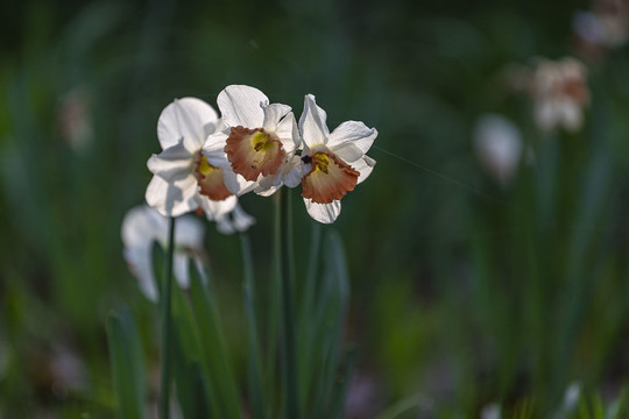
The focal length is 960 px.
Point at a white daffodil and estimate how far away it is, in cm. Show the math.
Position in the image: (331, 161)
Edges: (313, 97), (329, 222)
Apparent size = sqrt((329 - 313)**2 + (222 - 97)**2) = 126 px
Physical size ~ 7.6 cm
Depth = focal length * physical size / apparent size = 960 * 7.6 / 126 = 57.9 cm
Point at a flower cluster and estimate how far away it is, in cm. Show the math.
Position in the image: (253, 155)
Edges: (148, 162), (369, 157)
Apparent size = sqrt((369 - 148)**2 + (162 - 157)**2) = 221 px
Physical size ~ 13.3 cm
Depth = focal length * physical size / apparent size = 960 * 13.3 / 221 = 57.8 cm
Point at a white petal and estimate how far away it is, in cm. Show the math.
Position in the image: (185, 123)
Edges: (157, 136), (213, 109)
Apparent size = sqrt((213 - 157)**2 + (136 - 109)**2) = 62 px
Physical size ~ 4.1 cm
Depth = focal length * physical size / apparent size = 960 * 4.1 / 62 = 63.5 cm
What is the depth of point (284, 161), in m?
0.560
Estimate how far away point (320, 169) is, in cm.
57.1
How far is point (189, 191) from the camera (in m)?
0.634
